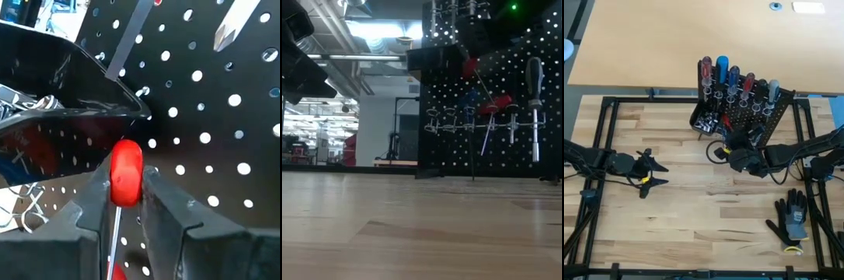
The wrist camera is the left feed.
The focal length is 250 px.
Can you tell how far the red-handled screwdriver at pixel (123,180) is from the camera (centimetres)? 10 centimetres
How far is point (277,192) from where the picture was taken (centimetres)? 19 centimetres
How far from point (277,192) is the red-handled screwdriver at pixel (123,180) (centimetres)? 13 centimetres
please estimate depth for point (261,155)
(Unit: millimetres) 191 millimetres
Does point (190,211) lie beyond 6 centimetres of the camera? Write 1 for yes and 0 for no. 1
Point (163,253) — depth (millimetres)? 78 millimetres
